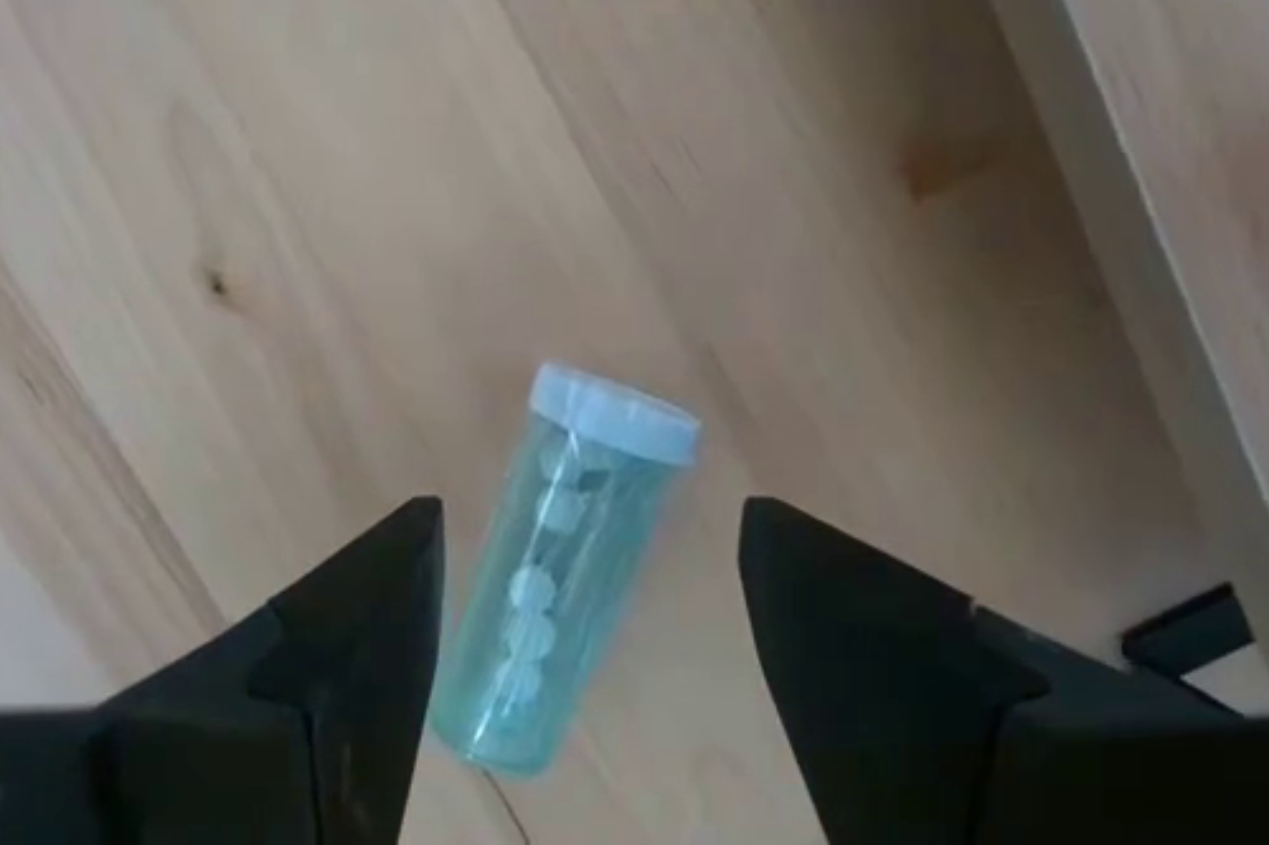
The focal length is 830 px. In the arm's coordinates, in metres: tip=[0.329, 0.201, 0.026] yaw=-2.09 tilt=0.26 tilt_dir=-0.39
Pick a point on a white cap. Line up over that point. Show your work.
White cap: pixel (612, 414)
Spot straight below the gripper: (596, 496)
Gap right in the picture: about 0.002 m
Gap up in the picture: about 0.013 m
Picture right, in the arm's axes = (cos(yaw), sin(yaw)) = (cos(-2.09), sin(-2.09)) = (-0.496, -0.868)
Picture up, in the arm's axes = (-sin(yaw), cos(yaw)) = (0.868, -0.496)
Move = gap right * picture right + gap up * picture up = 0.002 * (-0.496, -0.868) + 0.013 * (0.868, -0.496) = (0.010, -0.008) m
Goal = tip + move = (0.329, 0.201) + (0.010, -0.008) = (0.339, 0.193) m
Length of the move = sqrt(0.010^2 + (-0.008)^2) = 0.013 m
Already lined up (within 0.02 m)? 0.013 < 0.02, so yes
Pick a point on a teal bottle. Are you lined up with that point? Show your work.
Teal bottle: pixel (554, 574)
Spot straight below the gripper: (596, 496)
Gap right in the picture: about -0.006 m
Gap up in the picture: about -0.014 m
Picture right, in the arm's axes = (cos(yaw), sin(yaw)) = (cos(-2.09), sin(-2.09)) = (-0.496, -0.868)
Picture up, in the arm's axes = (-sin(yaw), cos(yaw)) = (0.868, -0.496)
Move = gap right * picture right + gap up * picture up = -0.006 * (-0.496, -0.868) + (-0.014) * (0.868, -0.496) = (-0.009, 0.012) m
Goal = tip + move = (0.329, 0.201) + (-0.009, 0.012) = (0.320, 0.213) m
Length of the move = sqrt((-0.009)^2 + 0.012^2) = 0.015 m
Lined up (within 0.02 m)? 0.015 < 0.02, so yes
